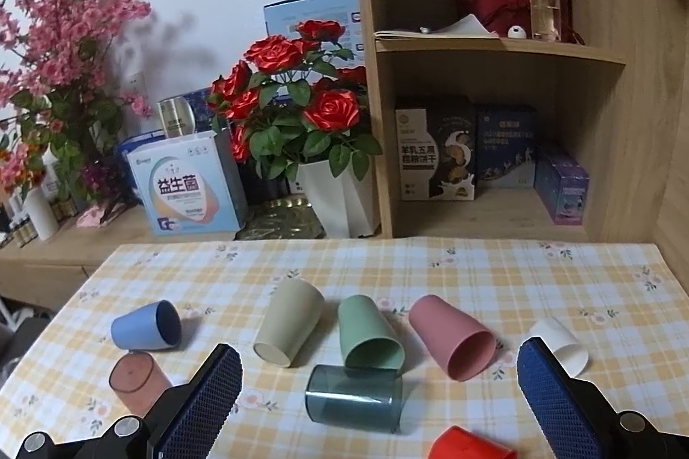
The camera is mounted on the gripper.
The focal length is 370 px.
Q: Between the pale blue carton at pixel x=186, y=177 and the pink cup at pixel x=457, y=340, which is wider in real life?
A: pale blue carton
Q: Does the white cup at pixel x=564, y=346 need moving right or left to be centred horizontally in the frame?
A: left
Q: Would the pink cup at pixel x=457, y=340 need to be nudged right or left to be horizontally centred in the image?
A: left
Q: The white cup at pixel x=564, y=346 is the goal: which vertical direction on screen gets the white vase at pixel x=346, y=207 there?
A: down
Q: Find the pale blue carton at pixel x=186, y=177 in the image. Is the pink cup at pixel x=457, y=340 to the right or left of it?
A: right
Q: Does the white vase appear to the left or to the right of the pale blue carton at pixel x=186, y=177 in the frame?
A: right
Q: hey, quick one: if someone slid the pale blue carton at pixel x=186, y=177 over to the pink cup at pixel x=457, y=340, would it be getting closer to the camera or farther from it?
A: closer
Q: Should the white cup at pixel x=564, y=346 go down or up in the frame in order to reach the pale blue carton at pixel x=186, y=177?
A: up
